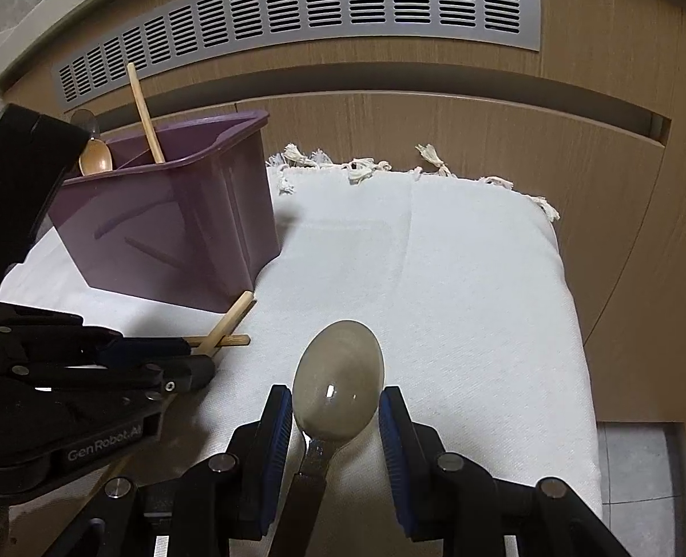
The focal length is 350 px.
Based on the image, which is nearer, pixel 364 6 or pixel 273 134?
pixel 364 6

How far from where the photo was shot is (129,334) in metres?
0.209

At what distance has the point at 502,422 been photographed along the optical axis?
14.6 centimetres

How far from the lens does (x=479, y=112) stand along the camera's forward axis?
0.269m

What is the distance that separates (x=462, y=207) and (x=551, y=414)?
0.185m

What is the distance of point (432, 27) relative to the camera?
0.754ft

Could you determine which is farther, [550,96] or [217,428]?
[550,96]

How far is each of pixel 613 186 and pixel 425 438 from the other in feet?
1.075

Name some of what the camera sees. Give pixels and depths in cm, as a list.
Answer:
- metal spoon (337, 379): 12.3 cm

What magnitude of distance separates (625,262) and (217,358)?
41.3 cm

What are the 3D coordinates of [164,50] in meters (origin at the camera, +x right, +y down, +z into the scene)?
(-0.187, -0.249, 0.284)

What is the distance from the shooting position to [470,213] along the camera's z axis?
274mm

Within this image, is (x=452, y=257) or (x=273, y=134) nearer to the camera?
(x=452, y=257)

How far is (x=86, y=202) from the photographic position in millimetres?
180

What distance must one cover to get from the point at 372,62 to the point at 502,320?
0.238 m

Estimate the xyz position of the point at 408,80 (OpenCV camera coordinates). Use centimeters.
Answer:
(5.9, -17.7, 27.6)

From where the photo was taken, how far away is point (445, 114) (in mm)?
280

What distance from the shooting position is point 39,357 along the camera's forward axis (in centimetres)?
10.8
